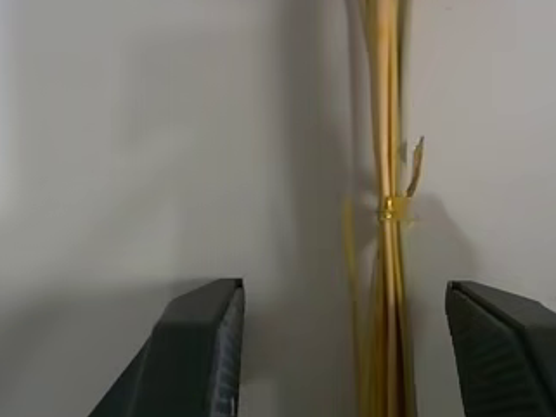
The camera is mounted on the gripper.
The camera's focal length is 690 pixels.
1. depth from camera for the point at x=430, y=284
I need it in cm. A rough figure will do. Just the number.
10
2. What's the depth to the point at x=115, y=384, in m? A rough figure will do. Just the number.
0.07
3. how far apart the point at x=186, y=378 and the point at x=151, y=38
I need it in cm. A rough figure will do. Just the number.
6
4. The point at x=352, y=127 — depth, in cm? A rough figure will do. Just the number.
11
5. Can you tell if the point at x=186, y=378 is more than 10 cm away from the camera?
No
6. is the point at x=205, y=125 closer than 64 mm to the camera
No
